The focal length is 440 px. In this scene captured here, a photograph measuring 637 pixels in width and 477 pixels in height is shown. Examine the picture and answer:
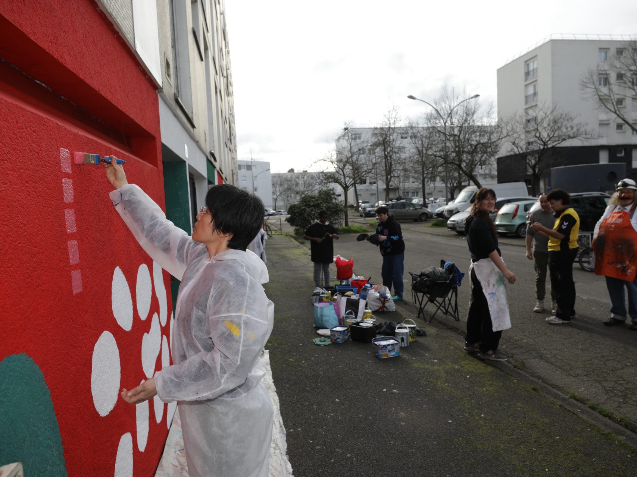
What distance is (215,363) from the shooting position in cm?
170

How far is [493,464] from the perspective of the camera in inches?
127

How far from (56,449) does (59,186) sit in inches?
36.6

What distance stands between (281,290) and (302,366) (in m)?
4.71

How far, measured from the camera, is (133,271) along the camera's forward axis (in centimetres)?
270

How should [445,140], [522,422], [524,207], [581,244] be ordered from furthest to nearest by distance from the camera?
[445,140] > [524,207] > [581,244] > [522,422]

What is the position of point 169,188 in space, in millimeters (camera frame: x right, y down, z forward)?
(-1786, -607, 5305)

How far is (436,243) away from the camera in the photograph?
18761 mm

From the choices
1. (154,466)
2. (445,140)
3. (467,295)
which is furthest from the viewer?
(445,140)

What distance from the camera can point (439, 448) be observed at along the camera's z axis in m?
3.48

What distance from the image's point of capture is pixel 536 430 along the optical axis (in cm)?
369

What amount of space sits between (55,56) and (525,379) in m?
4.94

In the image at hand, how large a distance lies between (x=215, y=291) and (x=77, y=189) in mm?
727

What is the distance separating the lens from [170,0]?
6.14 meters

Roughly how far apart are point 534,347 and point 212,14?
35.4 feet

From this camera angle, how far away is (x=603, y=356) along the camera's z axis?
17.1ft

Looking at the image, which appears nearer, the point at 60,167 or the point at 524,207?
the point at 60,167

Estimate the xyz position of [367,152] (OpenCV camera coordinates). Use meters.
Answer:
(3.62, -6.34, 32.41)

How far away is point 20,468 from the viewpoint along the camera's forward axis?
3.68ft

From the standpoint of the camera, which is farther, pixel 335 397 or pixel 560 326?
pixel 560 326

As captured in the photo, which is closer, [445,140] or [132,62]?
[132,62]

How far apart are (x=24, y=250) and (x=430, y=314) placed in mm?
6905

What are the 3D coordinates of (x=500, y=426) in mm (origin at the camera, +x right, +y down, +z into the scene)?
(1549, 1609, 3767)
